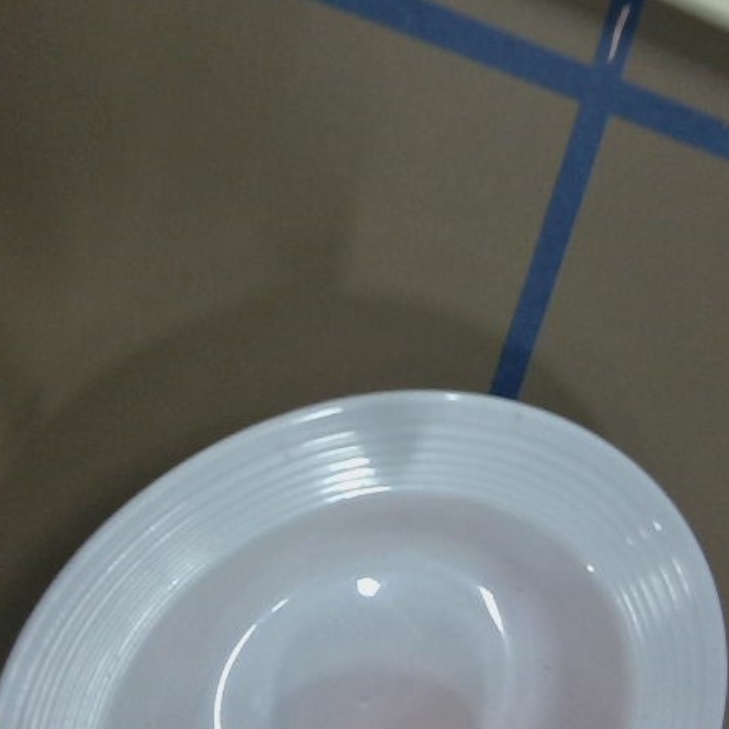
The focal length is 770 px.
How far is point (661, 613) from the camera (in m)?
0.233
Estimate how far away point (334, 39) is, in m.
0.206
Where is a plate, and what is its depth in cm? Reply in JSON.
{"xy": [389, 573], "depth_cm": 22.8}
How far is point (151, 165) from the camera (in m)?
0.203
